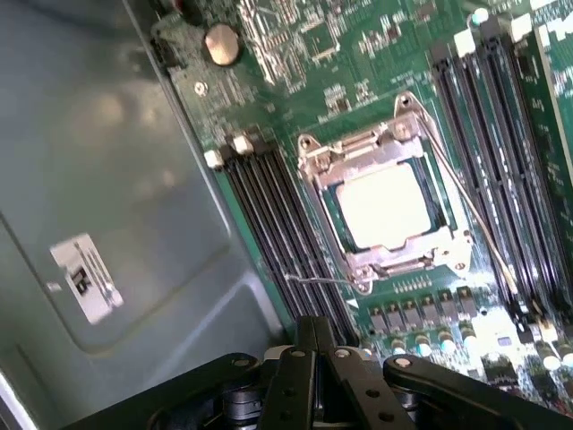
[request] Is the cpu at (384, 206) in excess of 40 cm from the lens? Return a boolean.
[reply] False
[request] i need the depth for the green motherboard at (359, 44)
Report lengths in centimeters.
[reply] I'd say 17.5 cm.
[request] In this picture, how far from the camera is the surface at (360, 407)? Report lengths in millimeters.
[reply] The depth is 76 mm.
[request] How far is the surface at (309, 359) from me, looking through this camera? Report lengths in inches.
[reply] 4.0 in or so.
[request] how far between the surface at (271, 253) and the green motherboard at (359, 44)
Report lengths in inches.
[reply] Best guess: 5.1 in.
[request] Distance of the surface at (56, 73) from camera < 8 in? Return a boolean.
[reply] True
